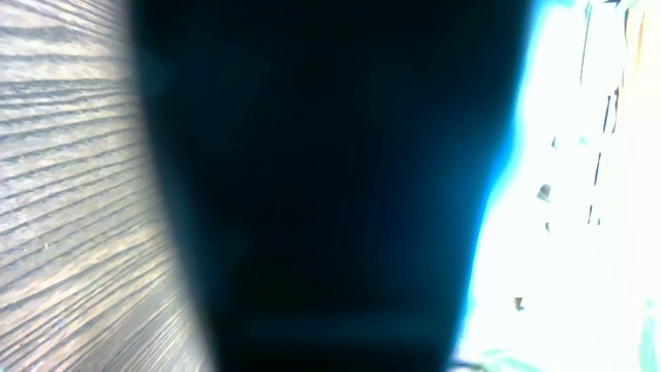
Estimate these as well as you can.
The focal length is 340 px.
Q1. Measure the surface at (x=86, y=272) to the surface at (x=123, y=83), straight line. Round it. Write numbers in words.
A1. Twelve centimetres.

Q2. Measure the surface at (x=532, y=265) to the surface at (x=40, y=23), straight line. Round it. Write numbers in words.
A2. One hundred eighteen centimetres.

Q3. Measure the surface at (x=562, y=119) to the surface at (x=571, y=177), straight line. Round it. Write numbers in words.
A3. Seventeen centimetres.

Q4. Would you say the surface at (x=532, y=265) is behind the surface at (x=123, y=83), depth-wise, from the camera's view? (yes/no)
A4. Yes.

